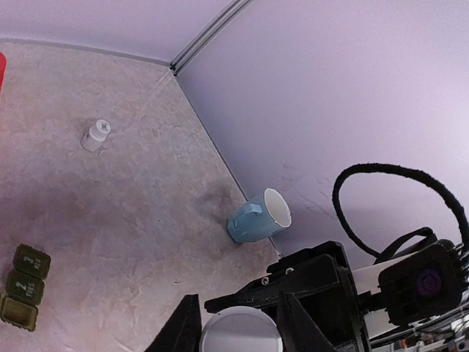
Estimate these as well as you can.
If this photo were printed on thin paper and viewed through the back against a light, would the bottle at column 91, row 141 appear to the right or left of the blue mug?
Right
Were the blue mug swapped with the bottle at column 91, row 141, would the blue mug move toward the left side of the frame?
Yes
